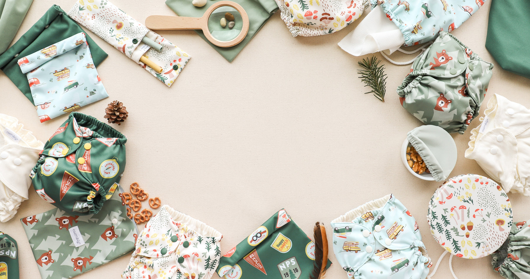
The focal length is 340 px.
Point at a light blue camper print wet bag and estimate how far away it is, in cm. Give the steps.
Position in the image: (62, 77)
Endpoints: (38, 115), (86, 39)
Span in pixels = sqrt((86 - 38)^2 + (115 - 39)^2) = 90 px
Physical span: about 21.0 cm
Depth = focal length * physical span / span in pixels = 340 * 21.0 / 90 = 79.3 cm
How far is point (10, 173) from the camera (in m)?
0.76
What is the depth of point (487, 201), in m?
0.74
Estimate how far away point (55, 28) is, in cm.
80.8
